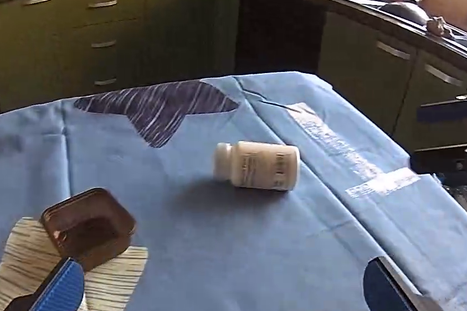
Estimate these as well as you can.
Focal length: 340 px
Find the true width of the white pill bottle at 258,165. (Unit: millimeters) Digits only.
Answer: 46
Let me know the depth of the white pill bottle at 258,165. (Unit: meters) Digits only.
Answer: 0.331
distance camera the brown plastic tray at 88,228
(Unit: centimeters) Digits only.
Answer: 29.9
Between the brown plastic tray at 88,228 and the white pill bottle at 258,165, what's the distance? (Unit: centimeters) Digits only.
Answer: 17.3
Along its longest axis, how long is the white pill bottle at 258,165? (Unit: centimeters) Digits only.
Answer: 8.4
